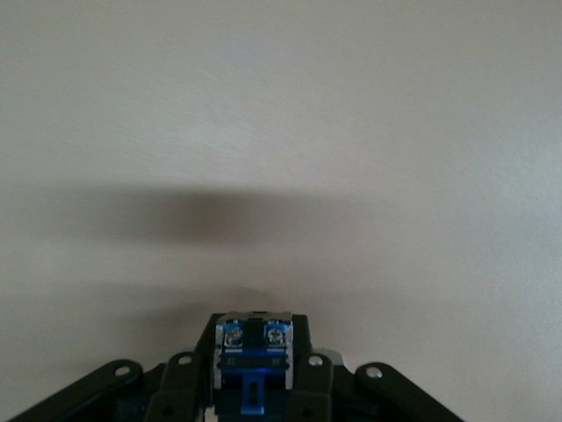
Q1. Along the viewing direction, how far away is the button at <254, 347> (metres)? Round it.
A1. Around 0.14 metres.

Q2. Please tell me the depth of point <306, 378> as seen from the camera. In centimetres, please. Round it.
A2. Around 11 centimetres.

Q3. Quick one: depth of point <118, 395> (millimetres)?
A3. Around 101 millimetres.

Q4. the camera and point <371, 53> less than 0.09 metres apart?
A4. No.

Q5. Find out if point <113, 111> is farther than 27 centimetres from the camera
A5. No.

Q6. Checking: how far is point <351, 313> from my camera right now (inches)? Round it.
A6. Around 8 inches.

